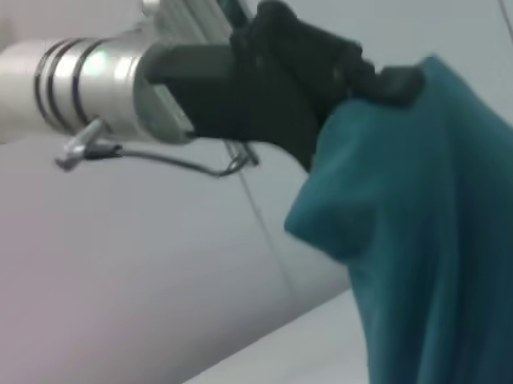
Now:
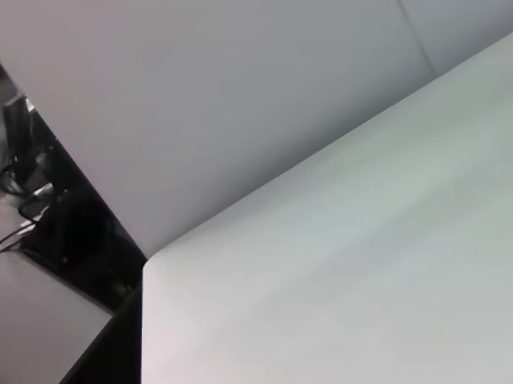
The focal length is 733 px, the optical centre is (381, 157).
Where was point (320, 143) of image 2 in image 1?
[173, 381]
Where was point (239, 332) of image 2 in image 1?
out of view
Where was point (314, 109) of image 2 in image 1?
[171, 343]
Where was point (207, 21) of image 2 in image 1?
[65, 246]
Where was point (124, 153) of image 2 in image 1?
out of view
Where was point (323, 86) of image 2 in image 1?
[183, 319]
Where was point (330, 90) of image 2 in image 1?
[191, 323]
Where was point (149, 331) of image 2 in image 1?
out of view
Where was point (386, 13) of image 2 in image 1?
[258, 247]
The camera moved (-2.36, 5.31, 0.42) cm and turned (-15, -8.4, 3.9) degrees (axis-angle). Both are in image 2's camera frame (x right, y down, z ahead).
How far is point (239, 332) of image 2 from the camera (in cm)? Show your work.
Match in image 1: out of view, so can't triangulate
Depth by eye ~ 55.5 cm
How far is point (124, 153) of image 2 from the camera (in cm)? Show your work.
Match in image 1: out of view, so can't triangulate
Depth by eye ~ 83.8 cm
